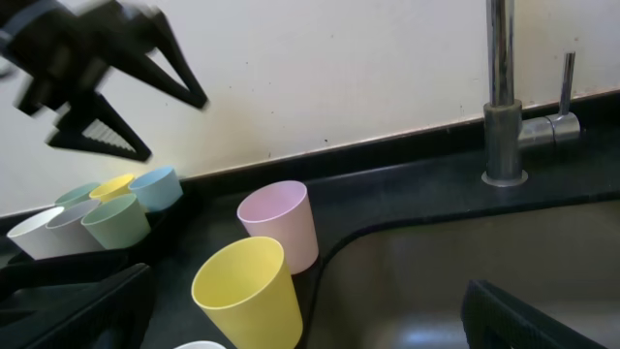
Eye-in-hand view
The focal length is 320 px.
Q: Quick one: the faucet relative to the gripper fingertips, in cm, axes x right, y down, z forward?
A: (23.2, -8.2, 25.9)
